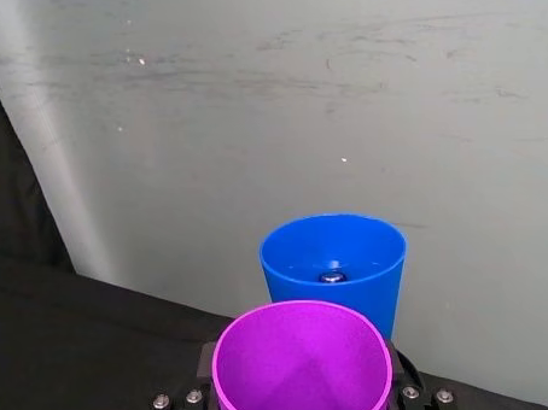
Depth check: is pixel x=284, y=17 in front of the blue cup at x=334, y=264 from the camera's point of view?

no

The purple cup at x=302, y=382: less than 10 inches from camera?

yes

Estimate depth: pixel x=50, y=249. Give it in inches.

approximately 35.9 inches

